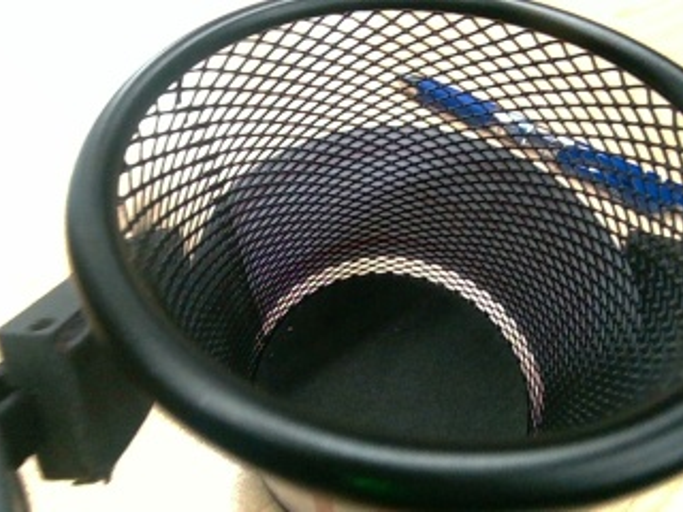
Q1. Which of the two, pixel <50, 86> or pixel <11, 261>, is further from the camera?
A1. Pixel <50, 86>.

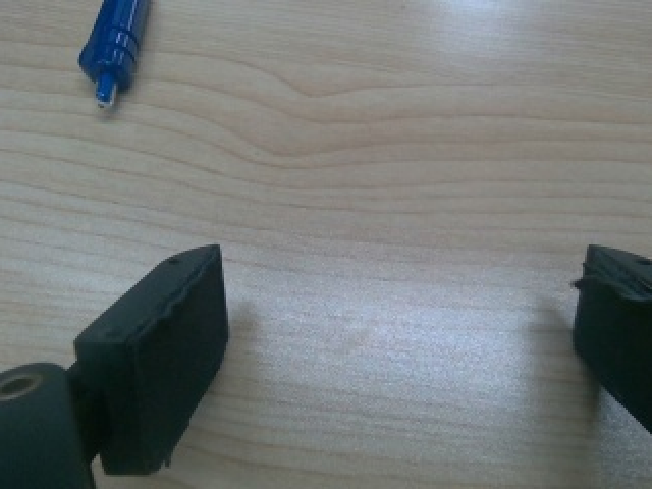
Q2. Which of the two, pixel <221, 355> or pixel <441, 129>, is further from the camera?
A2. Pixel <441, 129>.

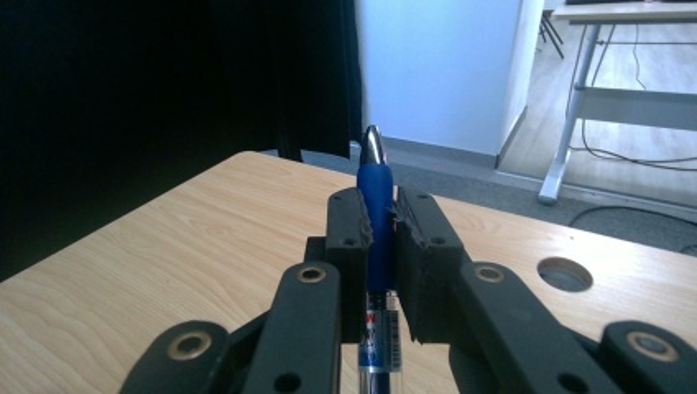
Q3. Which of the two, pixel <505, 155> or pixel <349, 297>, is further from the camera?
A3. Pixel <505, 155>.

